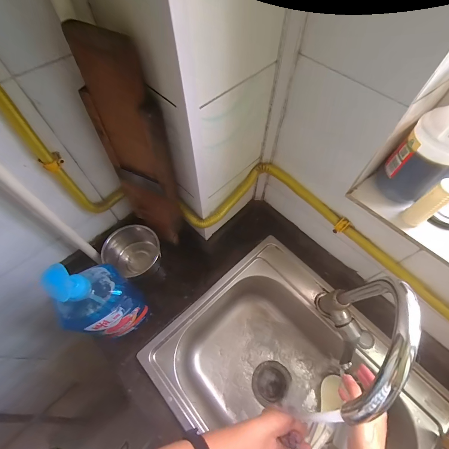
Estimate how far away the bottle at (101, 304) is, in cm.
43.3
